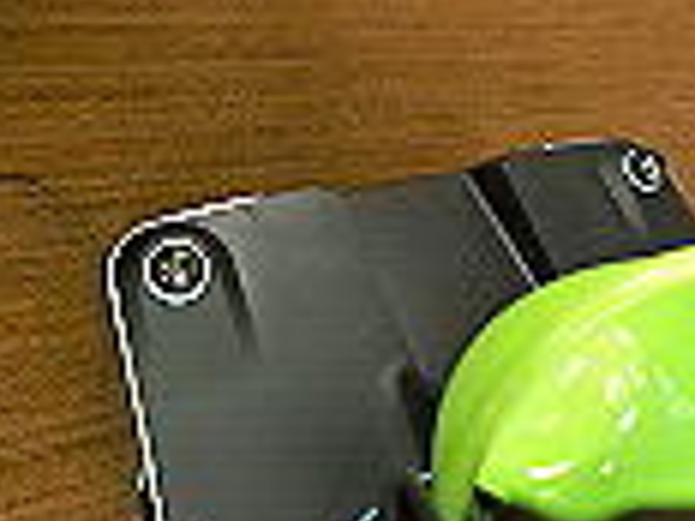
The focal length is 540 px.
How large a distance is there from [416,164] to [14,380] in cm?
67.5

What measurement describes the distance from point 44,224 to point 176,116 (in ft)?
0.823

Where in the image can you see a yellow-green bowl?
[638, 380]

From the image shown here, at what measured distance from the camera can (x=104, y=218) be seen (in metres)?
0.760

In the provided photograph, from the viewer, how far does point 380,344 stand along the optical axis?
48.5 cm

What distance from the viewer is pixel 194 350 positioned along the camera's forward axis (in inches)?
17.59

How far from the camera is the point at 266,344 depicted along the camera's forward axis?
1.519ft

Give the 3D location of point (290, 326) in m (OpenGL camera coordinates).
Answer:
(-0.050, -0.058, -0.474)

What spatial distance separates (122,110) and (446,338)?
597mm

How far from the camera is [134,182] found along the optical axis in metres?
0.788

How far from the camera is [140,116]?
2.686 feet

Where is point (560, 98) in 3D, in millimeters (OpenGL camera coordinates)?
(378, 288, -977)

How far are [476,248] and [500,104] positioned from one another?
0.454 meters

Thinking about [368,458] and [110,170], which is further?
[110,170]

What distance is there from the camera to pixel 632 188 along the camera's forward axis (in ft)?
2.137

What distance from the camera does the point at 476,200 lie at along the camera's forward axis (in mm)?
640

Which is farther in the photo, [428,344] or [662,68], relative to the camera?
[662,68]

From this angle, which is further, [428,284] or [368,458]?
[428,284]
